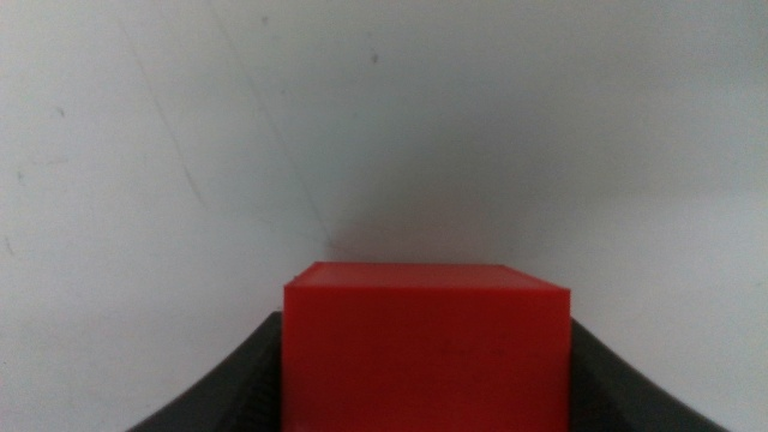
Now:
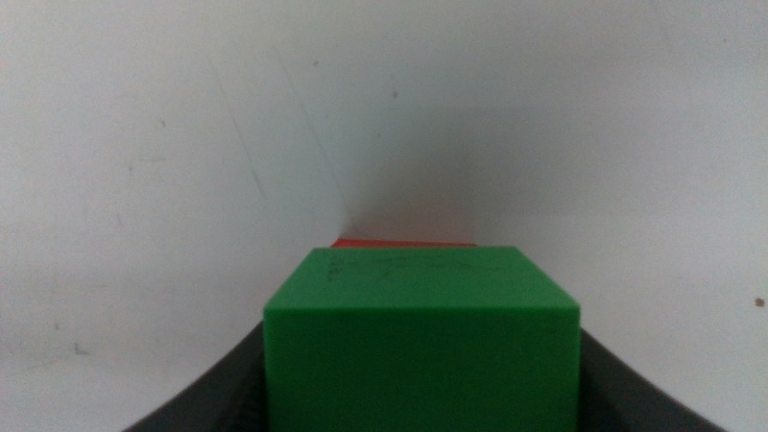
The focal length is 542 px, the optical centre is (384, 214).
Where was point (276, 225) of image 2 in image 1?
[223, 242]
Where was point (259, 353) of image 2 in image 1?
on the gripper
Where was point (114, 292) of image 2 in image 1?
[9, 343]
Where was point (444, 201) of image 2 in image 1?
[448, 199]
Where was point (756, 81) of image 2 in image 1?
out of view
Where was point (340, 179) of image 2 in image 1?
[306, 177]
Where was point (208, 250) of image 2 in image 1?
[131, 281]
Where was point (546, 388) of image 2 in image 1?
on the gripper
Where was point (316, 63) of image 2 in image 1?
[265, 20]
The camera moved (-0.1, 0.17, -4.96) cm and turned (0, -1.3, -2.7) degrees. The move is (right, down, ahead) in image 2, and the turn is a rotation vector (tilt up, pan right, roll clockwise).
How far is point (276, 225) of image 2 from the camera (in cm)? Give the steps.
In image 1: (223, 242)
Lens distortion: small
Corrected for the turn = (223, 242) rotated by (0, 1.3, 2.7) degrees = (235, 235)
Parallax in x = 235 - 276 = -41 px
Pixels from centre = 235 - 384 = -149 px
Depth = (focal length * move right - pixels from centre * move ahead) / parallax = (542 * (-0.1) - (-149) * (-4.96)) / (-41) = (-54.2 - 739.04) / (-41) = -793.24 / (-41) = 19.3 cm
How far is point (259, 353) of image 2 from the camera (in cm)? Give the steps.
In image 1: it moves with the camera, so can't triangulate
Depth by eye ~ 9.7 cm
